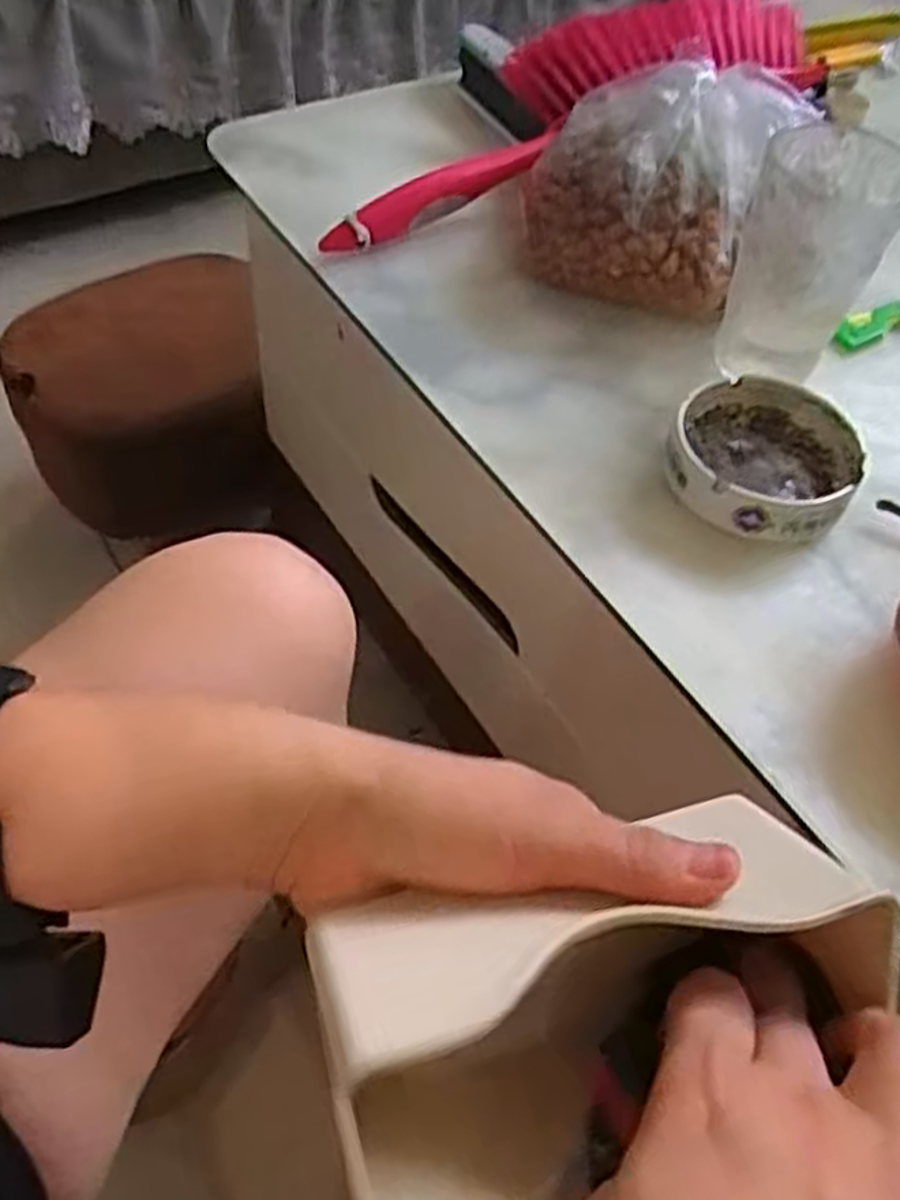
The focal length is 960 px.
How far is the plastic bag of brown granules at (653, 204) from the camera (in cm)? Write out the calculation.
Opposite edges: (708, 60), (584, 297)
Actual span ~ 16.7 cm
Span in the image = sqrt((708 - 584)**2 + (297 - 60)**2) = 267 px
Distance from the camera = focal length * actual span / span in the image = 960 * 16.7 / 267 = 60.0 cm
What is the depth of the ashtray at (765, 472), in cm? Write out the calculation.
Opposite edges: (665, 460), (867, 460)
Actual span ~ 10.9 cm
Span in the image = 867 - 665 = 202 px
Distance from the camera = focal length * actual span / span in the image = 960 * 10.9 / 202 = 51.8 cm
